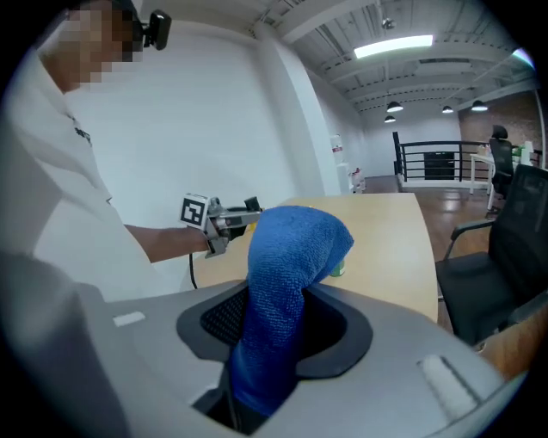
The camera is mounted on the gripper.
Which of pixel (245, 173) and the blue cloth seen at (286, 274) is at the greater distance from the camera? Answer in JSON.
=> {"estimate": "pixel (245, 173)"}
Please tell me whether pixel (376, 204) or pixel (267, 328) is farther from the camera. Answer in JSON.
=> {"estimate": "pixel (376, 204)"}
How far away does pixel (318, 119) sit from the point where this was shot, in millimeters? No need to be exact. Answer in JSON.
=> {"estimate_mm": 1217}
Depth-wise, which is further back, pixel (310, 144) or pixel (342, 163)? Answer in JSON.
=> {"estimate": "pixel (342, 163)"}
I'm checking: pixel (341, 190) further than 1000 mm from the camera? Answer in JSON.
=> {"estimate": true}
